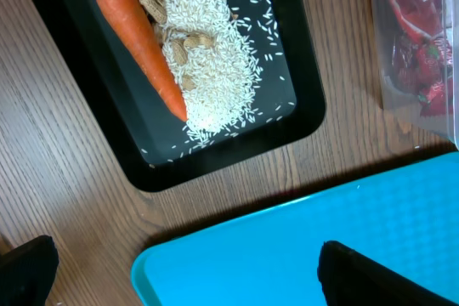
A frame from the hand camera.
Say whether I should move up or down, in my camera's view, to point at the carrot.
up
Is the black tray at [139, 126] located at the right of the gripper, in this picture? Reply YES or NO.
NO
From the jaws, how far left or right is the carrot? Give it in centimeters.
left: 5.2 cm
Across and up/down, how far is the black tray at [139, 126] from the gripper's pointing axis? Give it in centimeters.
left: 4.9 cm and down: 2.5 cm
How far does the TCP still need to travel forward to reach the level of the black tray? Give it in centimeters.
19.0 cm
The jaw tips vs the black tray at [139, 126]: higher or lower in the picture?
lower
